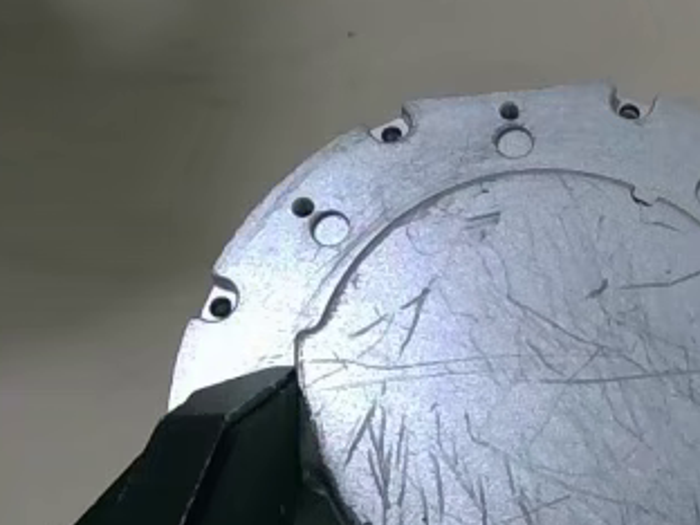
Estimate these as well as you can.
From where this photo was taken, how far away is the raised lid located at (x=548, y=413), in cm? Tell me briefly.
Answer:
From the viewpoint of this photo, the raised lid located at (x=548, y=413) is 9.4 cm away.
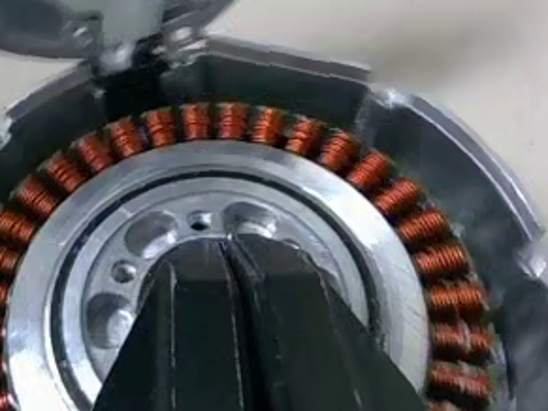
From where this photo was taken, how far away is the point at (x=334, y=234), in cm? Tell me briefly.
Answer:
From the viewpoint of this photo, the point at (x=334, y=234) is 11.1 cm away.
